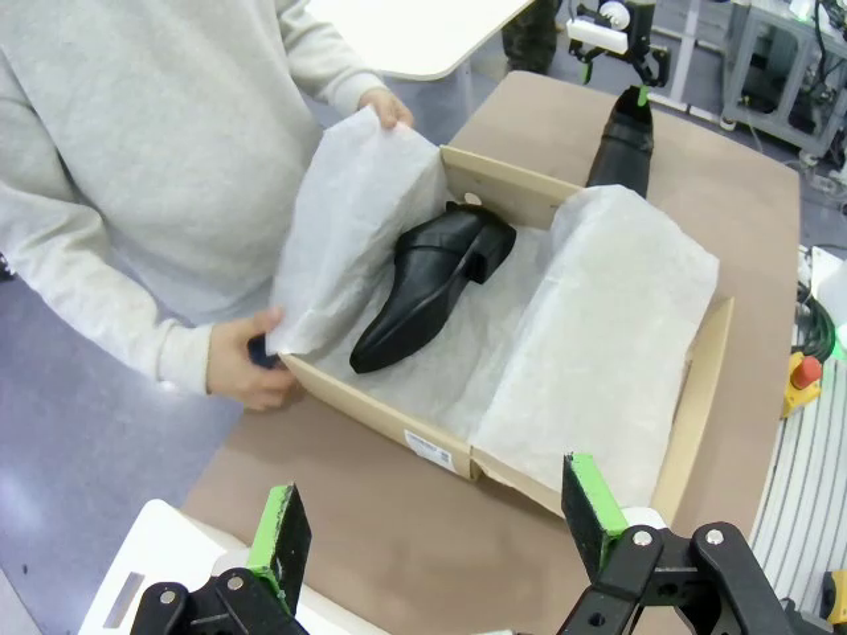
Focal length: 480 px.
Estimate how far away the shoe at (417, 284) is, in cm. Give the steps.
Real span ≈ 8.3 cm
Edge pixels: (394, 263), (449, 313)
Span in pixels = √((449 - 394)² + (313 - 263)²) = 74 px
Depth = focal length · real span / span in pixels = 480 · 8.3 / 74 = 53.8 cm
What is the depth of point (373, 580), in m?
0.449
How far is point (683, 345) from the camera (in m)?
0.496
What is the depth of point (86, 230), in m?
0.445
